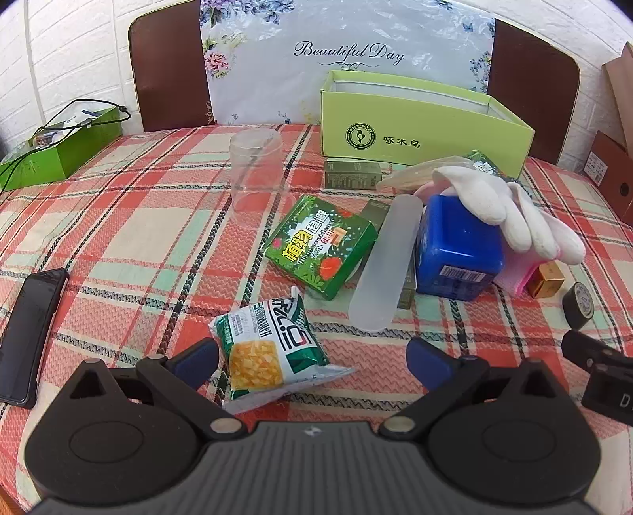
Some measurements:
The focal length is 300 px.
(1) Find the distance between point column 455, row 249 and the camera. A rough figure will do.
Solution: ~7 inches.
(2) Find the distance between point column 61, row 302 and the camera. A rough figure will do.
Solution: ~8 inches.
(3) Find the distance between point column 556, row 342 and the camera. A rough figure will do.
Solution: ~7 inches.
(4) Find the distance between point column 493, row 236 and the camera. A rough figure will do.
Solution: ~7 inches.
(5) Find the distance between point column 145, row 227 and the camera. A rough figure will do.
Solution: ~10 inches.
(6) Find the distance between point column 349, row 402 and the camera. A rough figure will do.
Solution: ~6 inches.
